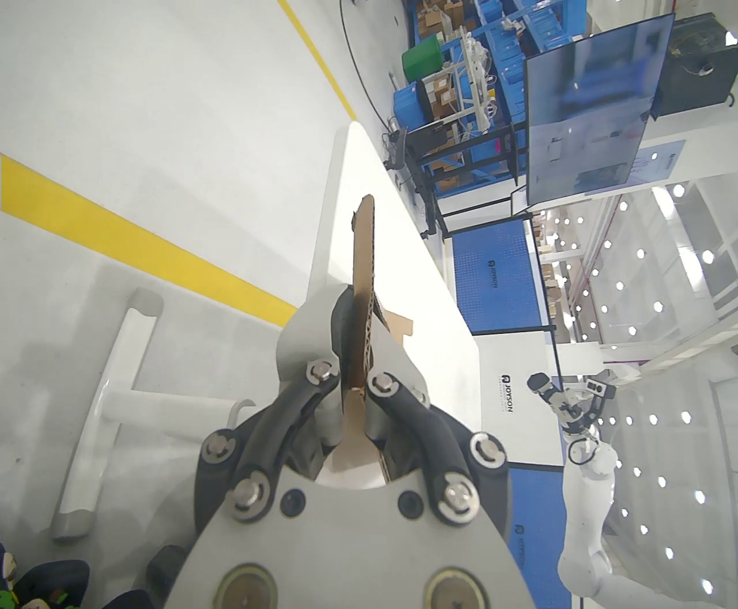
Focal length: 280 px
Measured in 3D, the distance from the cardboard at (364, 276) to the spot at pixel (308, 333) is 4 centimeters.
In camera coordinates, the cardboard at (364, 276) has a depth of 13 centimeters.
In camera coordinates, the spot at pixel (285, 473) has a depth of 6 centimeters.
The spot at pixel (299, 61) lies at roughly 132 centimeters from the camera.
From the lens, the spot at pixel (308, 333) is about 10 centimeters away.
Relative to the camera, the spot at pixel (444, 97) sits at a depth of 281 centimeters.
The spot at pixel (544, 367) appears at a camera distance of 292 centimeters.
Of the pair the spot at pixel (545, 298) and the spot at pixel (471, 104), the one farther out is the spot at pixel (545, 298).
